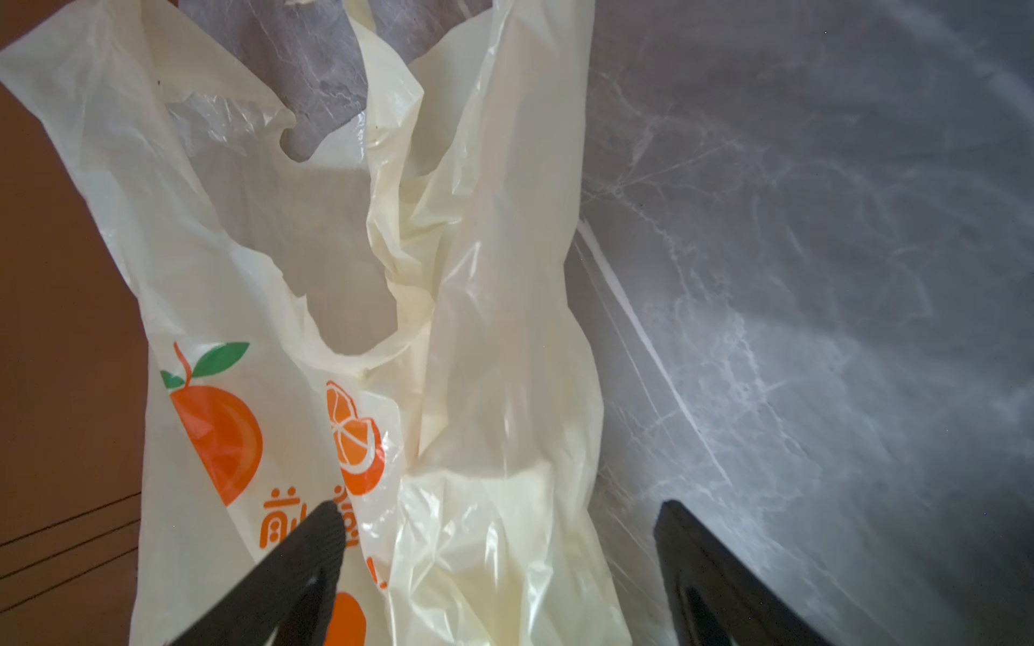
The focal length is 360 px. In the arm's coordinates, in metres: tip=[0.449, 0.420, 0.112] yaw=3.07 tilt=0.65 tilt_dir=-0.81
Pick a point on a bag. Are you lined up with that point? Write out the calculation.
Bag: at (159, 151)
Spot straight below the gripper: (529, 487)
Gap right in the image: about -0.200 m
Gap up in the image: about 0.123 m
Image right, in the arm's axes = (cos(yaw), sin(yaw)) = (cos(3.07), sin(3.07)) = (-0.997, 0.072)
Image up, in the arm's axes = (-sin(yaw), cos(yaw)) = (-0.072, -0.997)
Move = gap right * image right + gap up * image up = -0.200 * (-0.997, 0.072) + 0.123 * (-0.072, -0.997) = (0.191, -0.137) m
New position = tip + move = (0.449, 0.420) + (0.191, -0.137) = (0.640, 0.283) m
Length of the move = sqrt(0.191^2 + (-0.137)^2) = 0.235 m
Lined up (within 0.02 m)? 0.235 >= 0.02, so no
